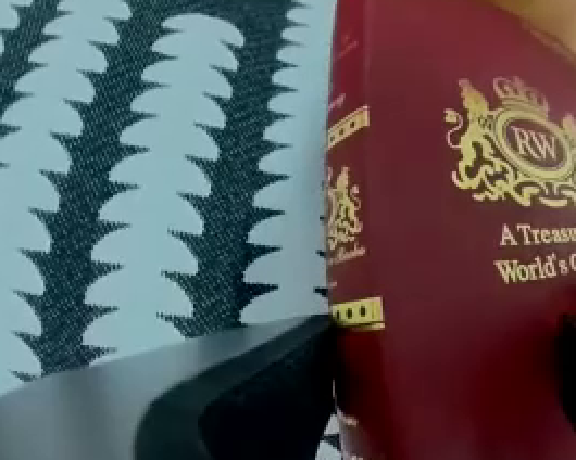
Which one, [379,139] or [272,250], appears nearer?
[379,139]

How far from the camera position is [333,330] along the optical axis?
0.09m

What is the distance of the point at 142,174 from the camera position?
14.7 cm

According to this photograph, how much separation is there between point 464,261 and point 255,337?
54 mm

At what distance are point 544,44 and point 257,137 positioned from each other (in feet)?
0.47

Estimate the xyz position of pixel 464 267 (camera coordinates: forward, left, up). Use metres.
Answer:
(0.078, -0.044, -0.012)

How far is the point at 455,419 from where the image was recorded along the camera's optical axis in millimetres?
72

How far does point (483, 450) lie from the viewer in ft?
0.23

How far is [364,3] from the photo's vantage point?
9.5 cm

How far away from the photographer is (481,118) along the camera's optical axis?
3.45 inches

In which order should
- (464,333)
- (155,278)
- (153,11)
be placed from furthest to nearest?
(153,11), (155,278), (464,333)

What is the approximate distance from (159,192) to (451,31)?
0.13m

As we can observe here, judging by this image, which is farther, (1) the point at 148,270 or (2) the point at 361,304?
(1) the point at 148,270

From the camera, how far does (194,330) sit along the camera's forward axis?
141mm

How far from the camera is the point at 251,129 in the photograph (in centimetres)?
15.9

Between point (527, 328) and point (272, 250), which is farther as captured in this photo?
point (272, 250)

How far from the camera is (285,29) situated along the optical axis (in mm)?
173

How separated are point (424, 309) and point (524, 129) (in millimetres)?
73

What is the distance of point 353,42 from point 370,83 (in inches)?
0.72

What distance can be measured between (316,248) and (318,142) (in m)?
0.05

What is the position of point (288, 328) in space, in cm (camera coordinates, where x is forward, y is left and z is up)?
(8.0, 0.1, -2.3)

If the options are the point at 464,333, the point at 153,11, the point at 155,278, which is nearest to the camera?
the point at 464,333

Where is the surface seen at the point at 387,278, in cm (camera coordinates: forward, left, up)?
(7.5, -2.2, -1.2)
